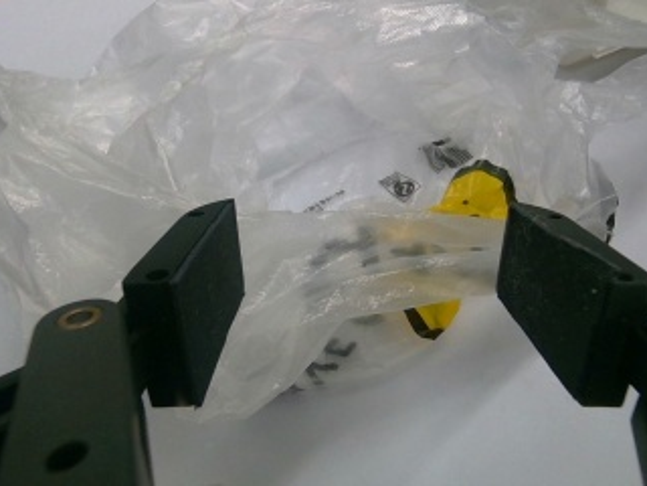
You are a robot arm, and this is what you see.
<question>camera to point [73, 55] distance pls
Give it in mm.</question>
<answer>308 mm</answer>
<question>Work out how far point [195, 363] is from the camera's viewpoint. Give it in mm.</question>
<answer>76 mm</answer>
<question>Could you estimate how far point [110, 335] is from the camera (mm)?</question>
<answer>66 mm</answer>
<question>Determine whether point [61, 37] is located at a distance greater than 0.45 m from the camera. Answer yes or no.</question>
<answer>no</answer>
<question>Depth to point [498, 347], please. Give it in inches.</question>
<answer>7.7 in</answer>
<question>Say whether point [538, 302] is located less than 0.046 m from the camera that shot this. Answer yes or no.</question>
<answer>no</answer>
